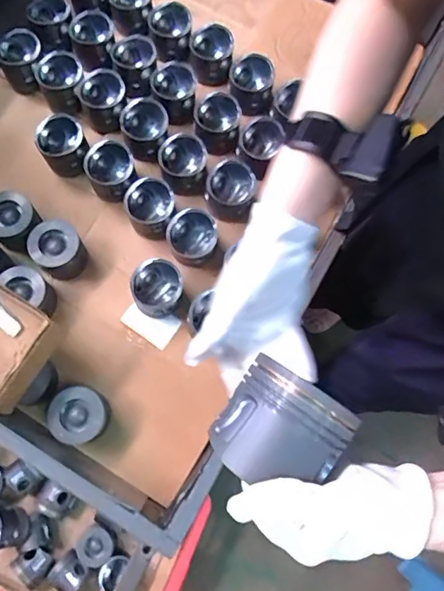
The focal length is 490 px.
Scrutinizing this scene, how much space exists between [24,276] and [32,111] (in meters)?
0.373

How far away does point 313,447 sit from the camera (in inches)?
12.71

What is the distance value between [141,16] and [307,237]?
0.753 meters

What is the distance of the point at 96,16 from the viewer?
0.925 metres

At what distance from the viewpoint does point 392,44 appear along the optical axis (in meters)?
0.402

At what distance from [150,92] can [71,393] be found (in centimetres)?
56.5

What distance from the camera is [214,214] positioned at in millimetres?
860

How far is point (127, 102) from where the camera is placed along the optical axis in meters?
0.869

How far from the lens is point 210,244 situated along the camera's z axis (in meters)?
0.812

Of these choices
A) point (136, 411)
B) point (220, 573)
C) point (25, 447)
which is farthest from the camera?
point (220, 573)

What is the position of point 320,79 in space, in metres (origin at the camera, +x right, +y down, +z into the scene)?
(0.084, -0.185, 0.419)

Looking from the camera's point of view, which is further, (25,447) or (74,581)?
(74,581)

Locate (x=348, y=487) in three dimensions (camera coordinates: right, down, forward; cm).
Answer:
(8.5, 12.9, 33.4)

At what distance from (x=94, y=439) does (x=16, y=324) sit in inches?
8.46

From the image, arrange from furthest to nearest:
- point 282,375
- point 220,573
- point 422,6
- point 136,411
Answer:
point 220,573 > point 136,411 > point 422,6 > point 282,375

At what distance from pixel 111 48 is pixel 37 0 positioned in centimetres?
18.3

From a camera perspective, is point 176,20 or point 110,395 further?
point 176,20

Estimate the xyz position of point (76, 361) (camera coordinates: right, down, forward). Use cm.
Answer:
(-24.3, 11.0, 80.7)

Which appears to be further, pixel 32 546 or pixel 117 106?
pixel 32 546

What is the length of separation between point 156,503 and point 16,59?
846mm

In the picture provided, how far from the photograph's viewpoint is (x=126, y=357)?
827mm

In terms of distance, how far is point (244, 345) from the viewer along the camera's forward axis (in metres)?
0.432

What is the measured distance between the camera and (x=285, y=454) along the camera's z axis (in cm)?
32.2
